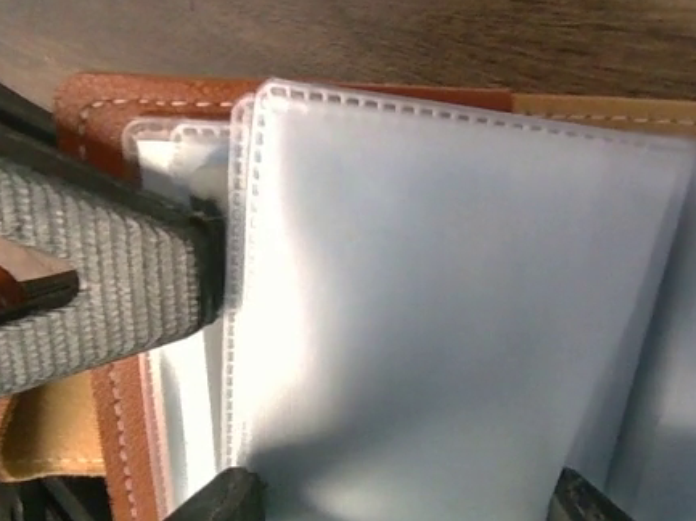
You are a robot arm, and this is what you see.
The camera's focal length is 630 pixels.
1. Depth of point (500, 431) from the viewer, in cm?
8.3
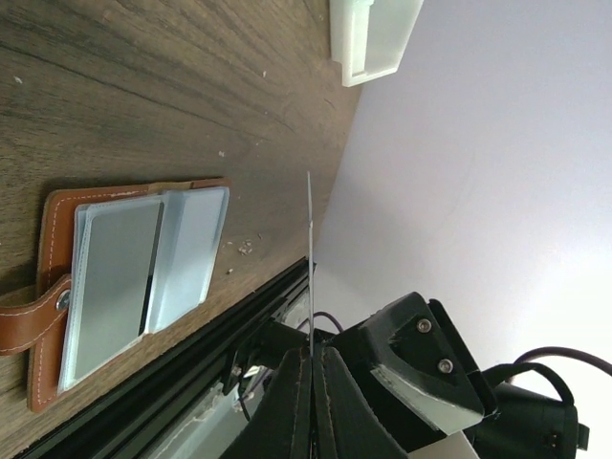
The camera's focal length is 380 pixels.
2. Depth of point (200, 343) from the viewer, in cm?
35.3
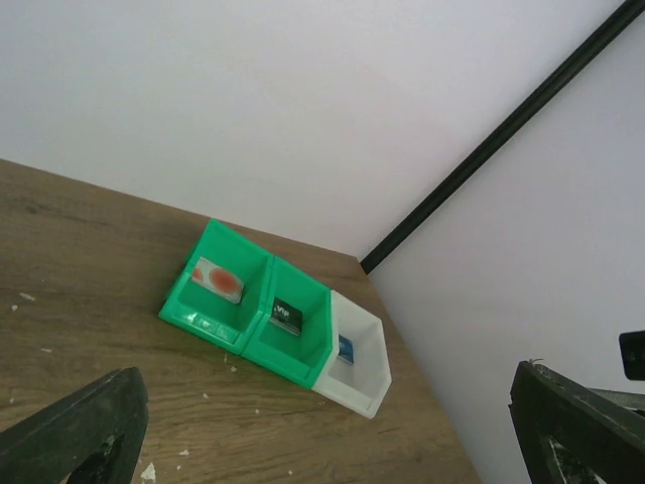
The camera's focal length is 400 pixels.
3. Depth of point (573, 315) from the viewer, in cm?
74.0
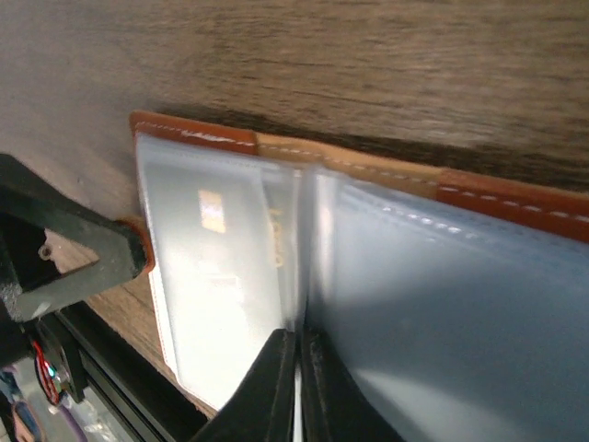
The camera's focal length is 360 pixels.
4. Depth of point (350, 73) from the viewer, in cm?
7.0
